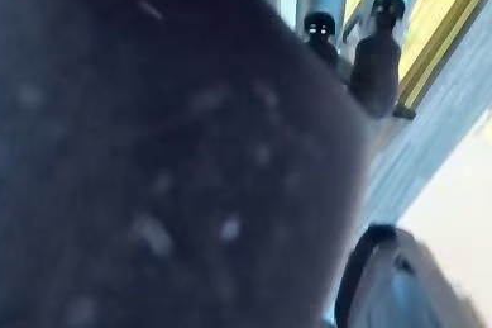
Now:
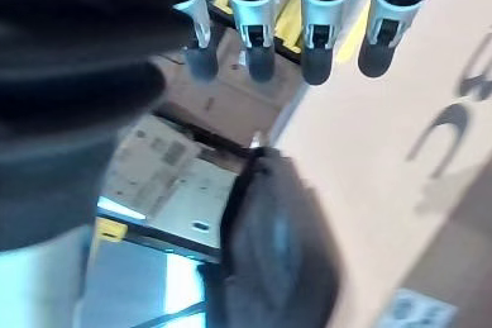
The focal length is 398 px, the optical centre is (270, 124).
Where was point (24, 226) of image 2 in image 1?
on the gripper
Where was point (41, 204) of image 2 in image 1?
on the gripper
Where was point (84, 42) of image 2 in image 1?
on the gripper
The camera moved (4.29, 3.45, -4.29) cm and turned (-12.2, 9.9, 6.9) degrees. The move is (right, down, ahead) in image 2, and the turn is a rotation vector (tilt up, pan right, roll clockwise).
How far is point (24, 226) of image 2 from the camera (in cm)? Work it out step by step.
Same point in image 1: it moves with the camera, so can't triangulate
Depth: about 8.1 cm
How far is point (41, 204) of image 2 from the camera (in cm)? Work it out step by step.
Same point in image 1: it moves with the camera, so can't triangulate
Depth: about 7.5 cm
